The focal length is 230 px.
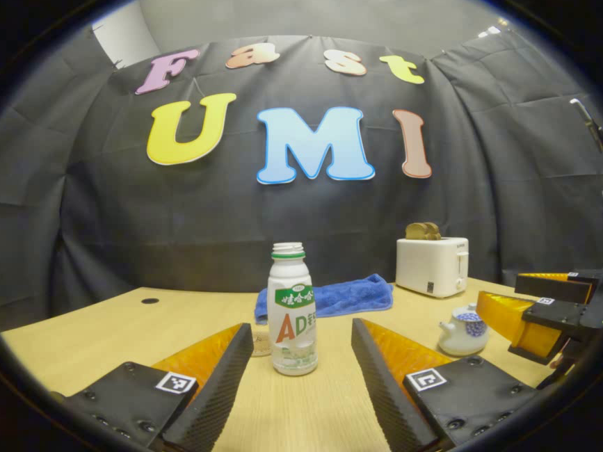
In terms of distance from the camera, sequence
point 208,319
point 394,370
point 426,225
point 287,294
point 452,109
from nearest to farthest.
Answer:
point 394,370
point 287,294
point 208,319
point 426,225
point 452,109

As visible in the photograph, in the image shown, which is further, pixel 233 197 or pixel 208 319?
pixel 233 197

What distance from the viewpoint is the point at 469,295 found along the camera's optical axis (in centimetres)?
44.1

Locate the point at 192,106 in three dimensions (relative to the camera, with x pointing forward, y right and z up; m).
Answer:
(0.662, -0.414, 0.524)

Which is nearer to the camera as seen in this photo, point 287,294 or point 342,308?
point 287,294

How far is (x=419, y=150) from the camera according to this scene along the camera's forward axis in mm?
703

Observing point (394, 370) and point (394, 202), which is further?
point (394, 202)

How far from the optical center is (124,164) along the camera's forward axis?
0.637m

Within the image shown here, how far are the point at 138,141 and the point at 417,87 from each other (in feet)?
4.021

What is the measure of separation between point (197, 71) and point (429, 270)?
1.226 metres

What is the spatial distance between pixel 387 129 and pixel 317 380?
2.765ft

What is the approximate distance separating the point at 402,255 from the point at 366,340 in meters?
0.620

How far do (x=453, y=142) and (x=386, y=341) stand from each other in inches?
39.11

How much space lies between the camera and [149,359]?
23.8cm

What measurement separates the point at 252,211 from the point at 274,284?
45.6 cm

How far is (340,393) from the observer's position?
192 millimetres

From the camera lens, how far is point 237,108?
0.672 metres

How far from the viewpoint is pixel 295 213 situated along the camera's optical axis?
667 millimetres

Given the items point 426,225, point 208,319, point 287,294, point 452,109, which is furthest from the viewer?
point 452,109

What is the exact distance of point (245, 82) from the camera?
678 millimetres

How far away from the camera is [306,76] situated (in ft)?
2.274

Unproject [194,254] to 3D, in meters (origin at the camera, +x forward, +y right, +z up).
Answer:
(0.649, -0.343, -0.102)

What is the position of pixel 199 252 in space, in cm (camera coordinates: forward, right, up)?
(65.0, -32.3, -9.6)
